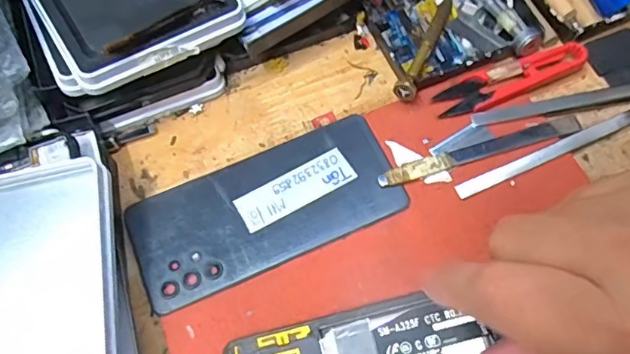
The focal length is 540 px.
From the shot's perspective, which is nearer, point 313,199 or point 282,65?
point 313,199

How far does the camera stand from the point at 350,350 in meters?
0.274

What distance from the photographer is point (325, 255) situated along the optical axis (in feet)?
1.005

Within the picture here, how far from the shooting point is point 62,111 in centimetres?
32.7

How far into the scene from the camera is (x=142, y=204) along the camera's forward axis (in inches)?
12.54

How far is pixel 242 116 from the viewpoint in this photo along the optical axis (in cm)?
35.2

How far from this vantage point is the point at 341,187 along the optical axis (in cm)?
32.0

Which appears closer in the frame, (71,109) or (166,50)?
(166,50)

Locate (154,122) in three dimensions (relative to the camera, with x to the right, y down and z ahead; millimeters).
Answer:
(-103, -35, 350)

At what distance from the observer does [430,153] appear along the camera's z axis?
327 mm

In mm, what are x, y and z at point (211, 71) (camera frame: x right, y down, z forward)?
(-66, -67, 346)

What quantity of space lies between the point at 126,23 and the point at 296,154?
12.1 centimetres

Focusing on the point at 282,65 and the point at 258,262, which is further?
the point at 282,65

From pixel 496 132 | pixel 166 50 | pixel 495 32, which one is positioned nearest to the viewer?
pixel 166 50

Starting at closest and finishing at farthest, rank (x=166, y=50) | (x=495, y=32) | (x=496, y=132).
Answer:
(x=166, y=50)
(x=496, y=132)
(x=495, y=32)

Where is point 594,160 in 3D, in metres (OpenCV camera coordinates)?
(0.167, -0.010, 0.325)

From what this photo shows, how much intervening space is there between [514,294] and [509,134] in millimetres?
180

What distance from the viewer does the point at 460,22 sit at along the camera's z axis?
0.367 m

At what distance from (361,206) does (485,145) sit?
84mm

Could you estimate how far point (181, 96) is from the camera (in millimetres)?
346

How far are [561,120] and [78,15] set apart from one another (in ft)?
0.949

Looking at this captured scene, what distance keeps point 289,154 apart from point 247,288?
8.5cm
